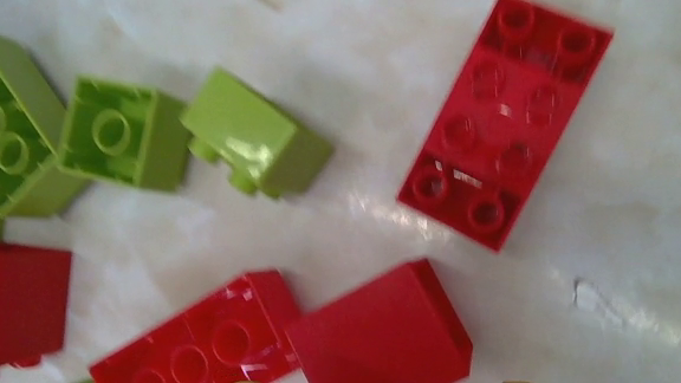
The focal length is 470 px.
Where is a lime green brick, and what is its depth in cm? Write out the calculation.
Position in the image: (277, 156)
Edge pixels: (193, 103), (310, 183)
Size in pixels = √((310 − 193)² + (183 − 103)²) = 142 px
Real size ≈ 4.1 cm
Distance = focal length × real size ÷ size in pixels = 470 × 4.1 ÷ 142 = 13.6 cm
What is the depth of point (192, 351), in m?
0.139
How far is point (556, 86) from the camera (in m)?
0.118
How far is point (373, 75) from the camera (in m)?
0.150
